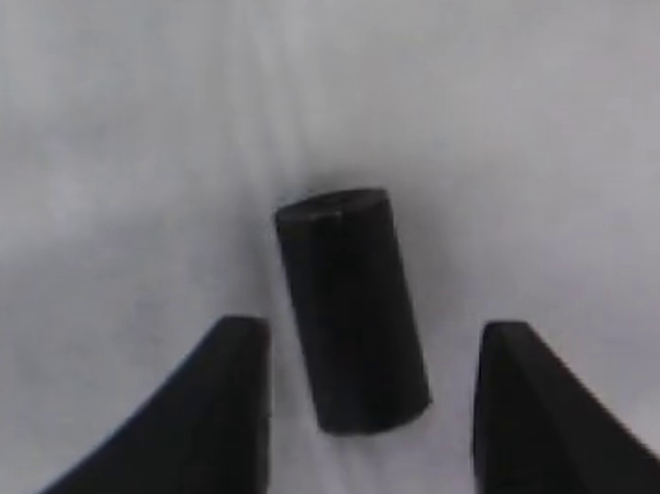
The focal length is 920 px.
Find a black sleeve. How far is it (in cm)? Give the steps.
Pixel: (353, 310)
Edge pixels: (328, 192), (378, 433)
Apparent span = √((378 - 328)² + (433 - 192)²) = 246 px
Actual span ≈ 3.5 cm
Depth = focal length · actual span / apparent span = 920 · 3.5 / 246 = 13.1 cm
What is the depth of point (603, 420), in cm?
9.0
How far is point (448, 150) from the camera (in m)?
0.149
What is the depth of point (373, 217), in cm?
13.1
